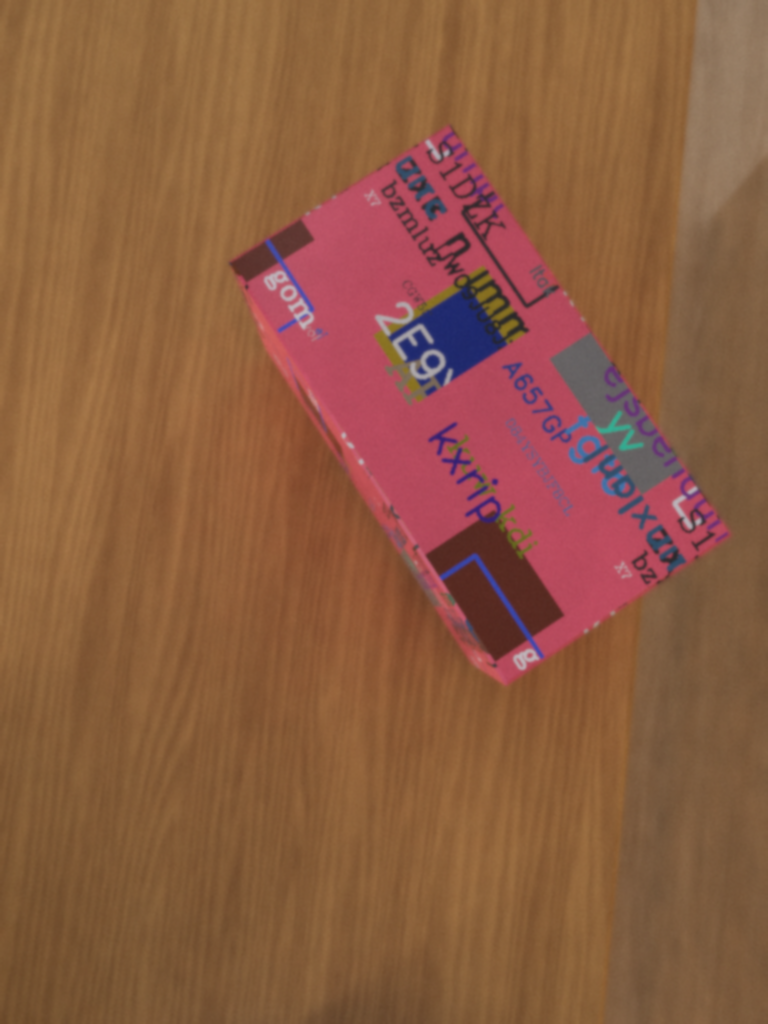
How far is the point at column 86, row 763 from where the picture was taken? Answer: 0.283 m
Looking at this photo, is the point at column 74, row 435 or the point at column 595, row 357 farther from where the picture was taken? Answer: the point at column 74, row 435
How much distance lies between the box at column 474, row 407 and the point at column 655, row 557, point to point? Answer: 0.053 m
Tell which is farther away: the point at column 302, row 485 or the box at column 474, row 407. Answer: the point at column 302, row 485
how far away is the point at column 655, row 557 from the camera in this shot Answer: 0.211 m
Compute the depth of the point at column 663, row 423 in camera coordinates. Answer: 1.199 m
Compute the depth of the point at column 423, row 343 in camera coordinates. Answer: 0.216 m
